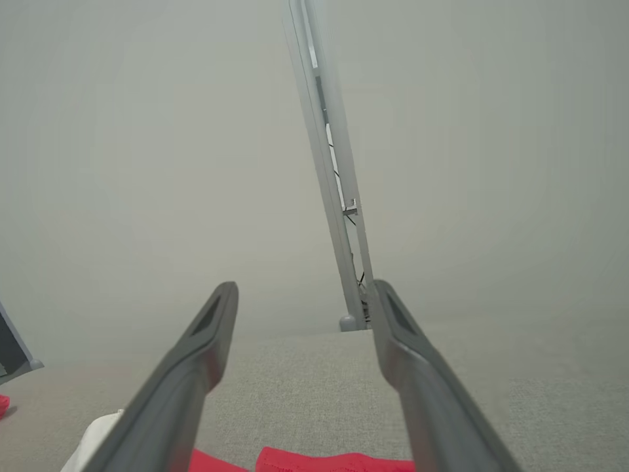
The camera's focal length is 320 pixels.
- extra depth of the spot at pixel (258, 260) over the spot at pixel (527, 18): 18.0 centimetres.
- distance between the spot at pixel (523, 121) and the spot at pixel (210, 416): 65.6 centimetres.
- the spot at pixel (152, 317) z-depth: 79.0 centimetres.
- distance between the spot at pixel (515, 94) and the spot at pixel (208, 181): 58.7 centimetres.
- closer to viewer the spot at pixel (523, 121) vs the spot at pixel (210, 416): The spot at pixel (210, 416).
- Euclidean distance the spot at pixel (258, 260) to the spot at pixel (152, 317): 33.3 centimetres.
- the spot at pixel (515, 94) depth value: 56.9 centimetres.
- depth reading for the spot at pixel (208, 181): 68.3 centimetres.
